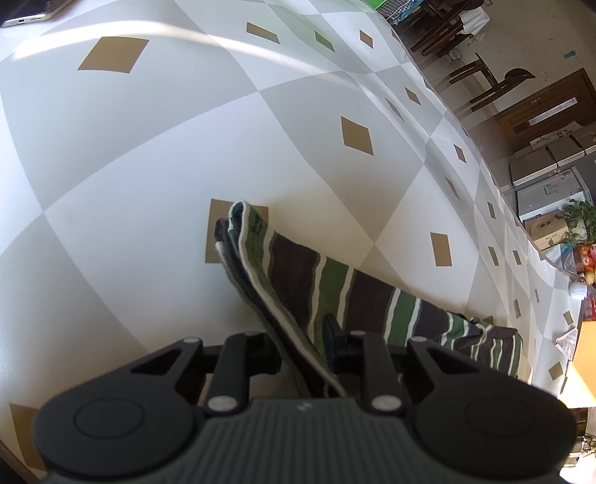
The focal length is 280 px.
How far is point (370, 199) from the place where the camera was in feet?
0.883

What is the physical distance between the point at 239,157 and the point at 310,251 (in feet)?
0.284

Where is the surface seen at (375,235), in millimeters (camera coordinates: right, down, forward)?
(67, -21, 258)

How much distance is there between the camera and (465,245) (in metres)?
0.365

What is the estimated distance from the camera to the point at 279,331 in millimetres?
115

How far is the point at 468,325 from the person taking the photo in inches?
9.77

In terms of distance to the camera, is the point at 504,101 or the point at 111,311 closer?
the point at 111,311

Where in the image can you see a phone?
(29, 14)

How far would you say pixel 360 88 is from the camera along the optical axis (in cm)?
32.9

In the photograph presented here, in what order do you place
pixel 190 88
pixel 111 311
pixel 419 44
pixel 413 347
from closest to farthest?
1. pixel 413 347
2. pixel 111 311
3. pixel 190 88
4. pixel 419 44

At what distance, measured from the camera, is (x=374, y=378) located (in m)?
0.071

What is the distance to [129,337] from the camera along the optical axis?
0.127 metres

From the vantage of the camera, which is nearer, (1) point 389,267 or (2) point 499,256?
(1) point 389,267

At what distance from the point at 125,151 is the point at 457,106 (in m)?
2.480

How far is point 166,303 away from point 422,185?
0.329 metres

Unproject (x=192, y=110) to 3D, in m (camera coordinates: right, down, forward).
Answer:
(-0.081, -0.106, 0.169)

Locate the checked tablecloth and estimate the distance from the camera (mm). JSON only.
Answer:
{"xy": [186, 148], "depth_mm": 164}

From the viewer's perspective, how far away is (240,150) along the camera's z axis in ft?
0.632

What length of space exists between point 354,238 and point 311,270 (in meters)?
0.071
